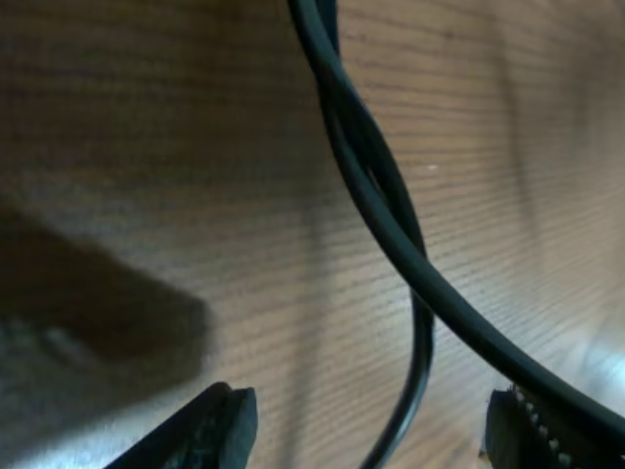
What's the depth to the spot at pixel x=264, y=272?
About 109 millimeters from the camera.
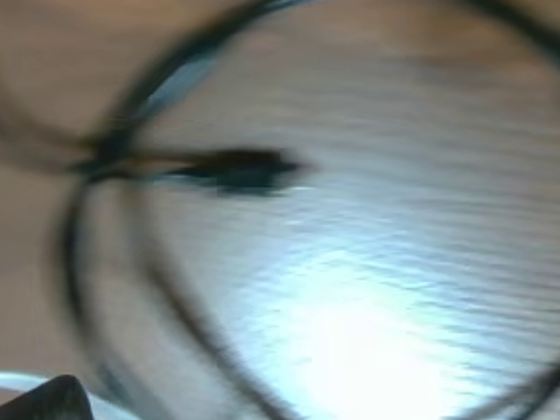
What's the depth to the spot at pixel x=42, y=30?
About 207 millimeters from the camera.
